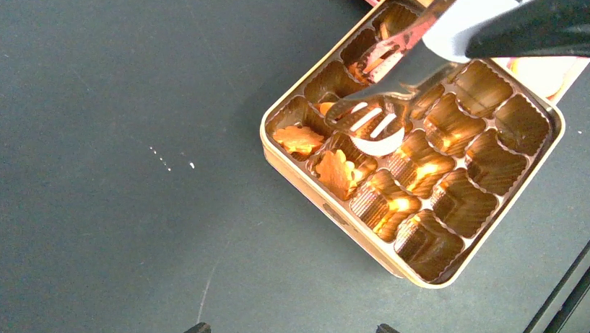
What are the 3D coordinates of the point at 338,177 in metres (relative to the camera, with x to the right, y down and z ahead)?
(0.034, 0.009, 0.248)

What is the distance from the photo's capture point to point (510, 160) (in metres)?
0.253

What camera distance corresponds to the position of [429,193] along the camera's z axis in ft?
0.769

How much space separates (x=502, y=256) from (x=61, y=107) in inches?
16.73

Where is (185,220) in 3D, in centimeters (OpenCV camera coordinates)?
(-9.5, 4.7, 27.2)

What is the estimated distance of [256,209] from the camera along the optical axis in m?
0.277

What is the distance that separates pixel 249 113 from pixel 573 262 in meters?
0.324

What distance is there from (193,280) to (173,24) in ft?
0.803

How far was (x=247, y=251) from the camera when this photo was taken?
10.58 inches

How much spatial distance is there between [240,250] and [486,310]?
21.9 cm

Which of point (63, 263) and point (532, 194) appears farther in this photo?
point (532, 194)

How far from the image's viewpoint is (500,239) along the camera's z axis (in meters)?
0.282

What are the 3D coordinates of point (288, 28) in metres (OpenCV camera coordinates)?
(-0.007, -0.139, 0.315)

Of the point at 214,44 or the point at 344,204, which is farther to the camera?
the point at 214,44

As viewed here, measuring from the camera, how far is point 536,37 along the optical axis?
0.093m

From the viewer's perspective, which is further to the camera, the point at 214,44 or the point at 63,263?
the point at 214,44

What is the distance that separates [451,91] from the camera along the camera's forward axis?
246 mm

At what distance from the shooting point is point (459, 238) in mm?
229

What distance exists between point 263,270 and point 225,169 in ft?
0.312

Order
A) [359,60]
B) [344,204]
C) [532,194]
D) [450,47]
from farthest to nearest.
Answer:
[532,194] → [359,60] → [344,204] → [450,47]

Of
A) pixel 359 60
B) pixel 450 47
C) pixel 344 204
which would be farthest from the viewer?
pixel 359 60

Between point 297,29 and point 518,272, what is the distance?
12.04 inches

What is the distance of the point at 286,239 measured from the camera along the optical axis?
272mm
